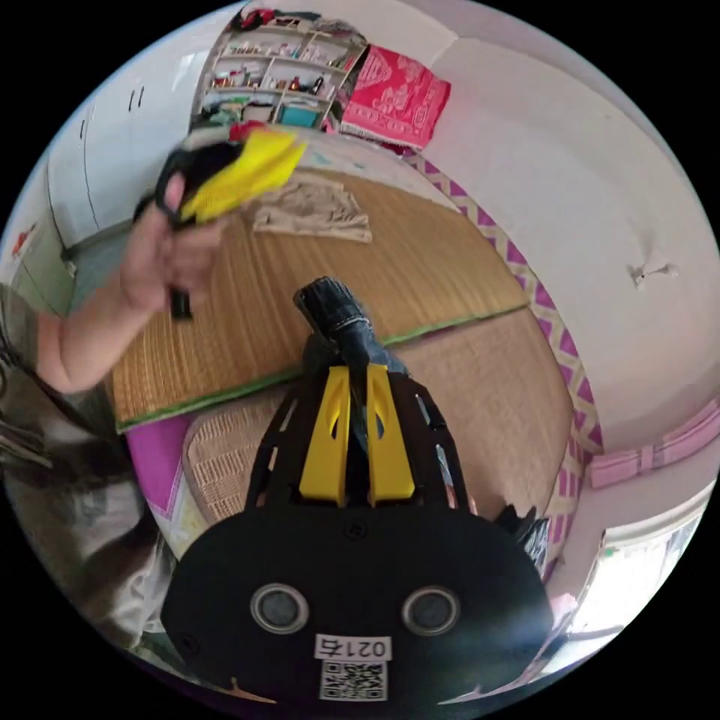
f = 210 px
the spot at pixel column 500, row 217 depth: 1.28 m.
farther one between the spot at pixel column 187, row 353 and the spot at pixel column 528, row 496: The spot at pixel column 528, row 496.
sensor-to-spot at pixel column 187, row 452 distance: 0.30 m.
foreground pick, the spot at pixel column 298, row 365 vs the spot at pixel column 485, row 382: The spot at pixel column 298, row 365.
Distance (the spot at pixel column 453, row 337, the spot at pixel column 500, row 217): 1.51 m.
the spot at pixel column 453, row 337 distance from lens: 0.72 m.
